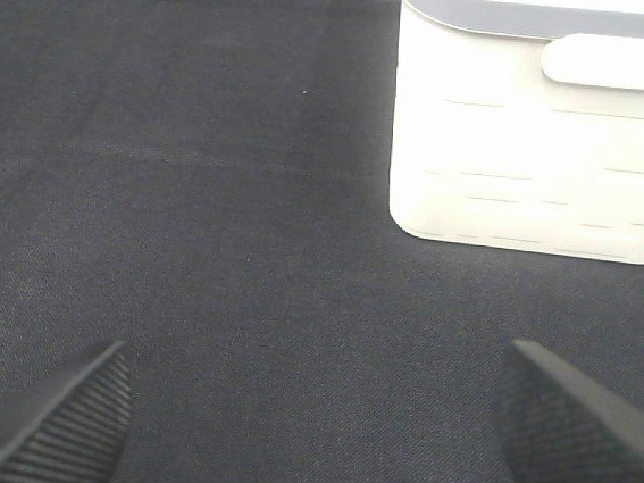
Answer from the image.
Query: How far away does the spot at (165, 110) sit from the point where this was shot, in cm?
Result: About 54.5 cm
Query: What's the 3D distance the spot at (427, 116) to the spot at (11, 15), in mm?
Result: About 541 mm
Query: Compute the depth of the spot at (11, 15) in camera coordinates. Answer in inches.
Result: About 25.2 in
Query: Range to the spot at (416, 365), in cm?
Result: About 38.7 cm
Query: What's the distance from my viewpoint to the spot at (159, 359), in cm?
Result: About 38.6 cm
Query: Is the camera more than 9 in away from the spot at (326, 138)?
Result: Yes
